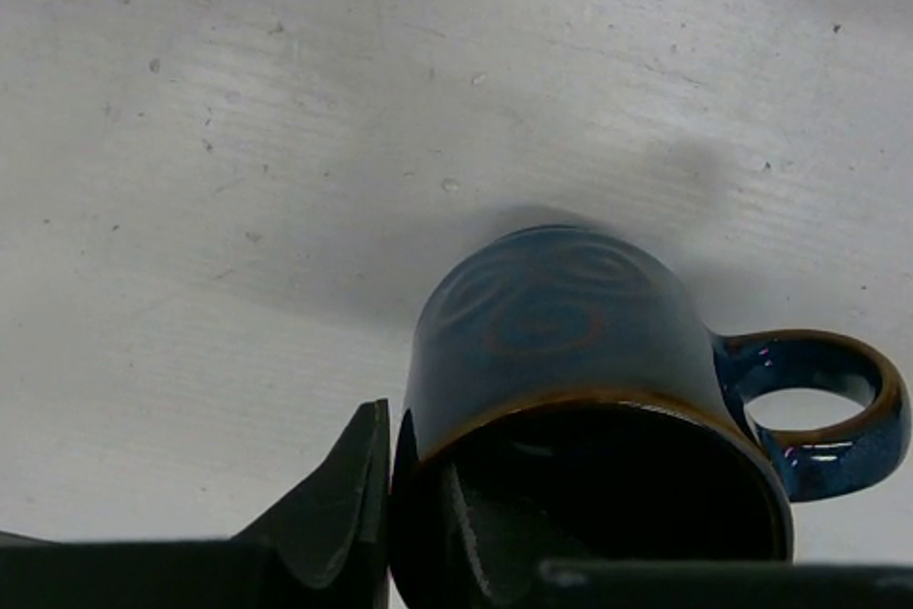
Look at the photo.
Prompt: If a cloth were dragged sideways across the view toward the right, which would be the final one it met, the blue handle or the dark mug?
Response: the blue handle

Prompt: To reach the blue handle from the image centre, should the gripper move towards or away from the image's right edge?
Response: towards

